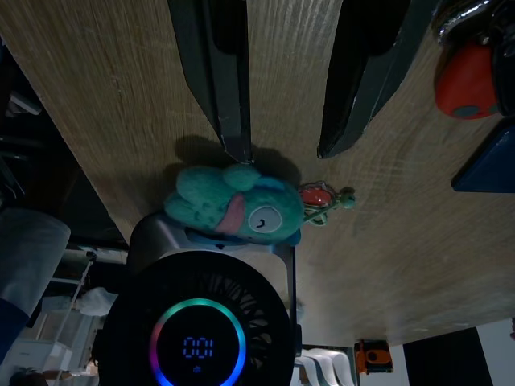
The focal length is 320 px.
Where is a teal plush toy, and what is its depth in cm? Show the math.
Position in the image: (233, 201)
Edges: (176, 187), (303, 216)
Size in the image = sqrt((303 - 176)^2 + (216 - 187)^2) = 130 px
Physical size ≈ 9.4 cm
Distance from the camera = focal length * physical size / size in the image = 320 * 9.4 / 130 = 23.1 cm
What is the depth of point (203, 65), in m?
0.07
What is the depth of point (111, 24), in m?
0.16
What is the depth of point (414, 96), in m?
0.18
